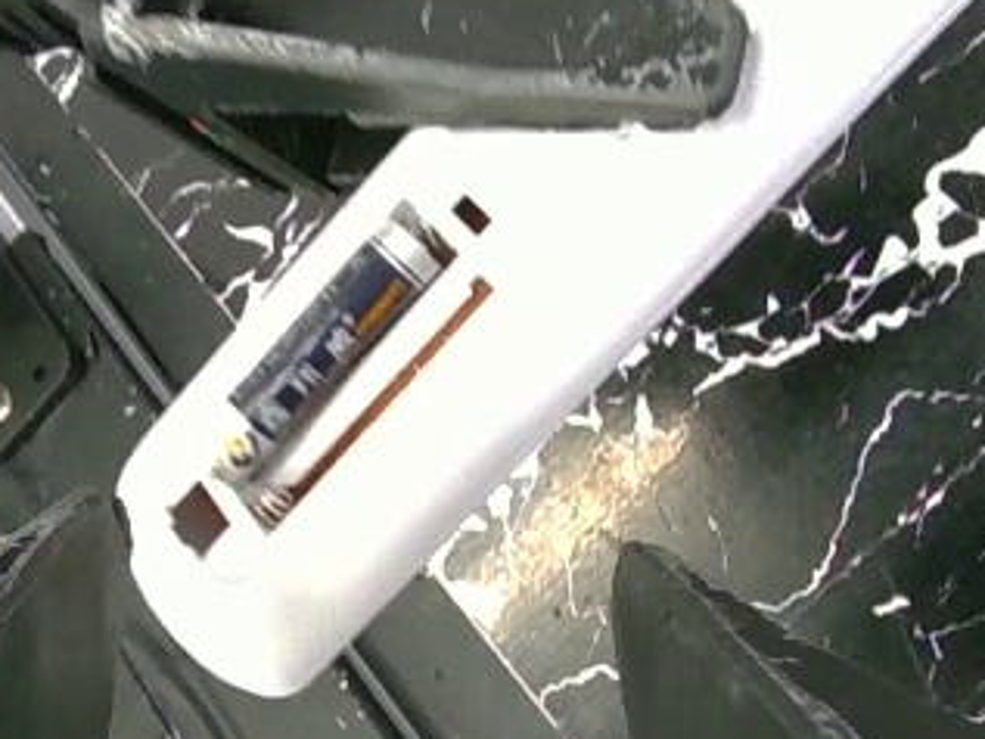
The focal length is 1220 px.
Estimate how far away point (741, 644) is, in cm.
11.0
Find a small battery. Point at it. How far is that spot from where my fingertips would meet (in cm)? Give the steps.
Where the fingertips would meet: at (358, 578), depth ≈ 14.9 cm
Small battery: at (399, 265), depth ≈ 16.1 cm
Ahead = object depth − fingertip depth = 16.1 − 14.9 = 1.2 cm
Right of the fingertips ≈ 0.5 cm
Down from the fingertips ≈ -4.0 cm
Total distance = √(ahead² + right² + down²) = √(1.2² + 0.5² + (-4.0)²) = 4.2 cm
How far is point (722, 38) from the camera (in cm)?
13.4
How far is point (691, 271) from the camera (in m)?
0.150
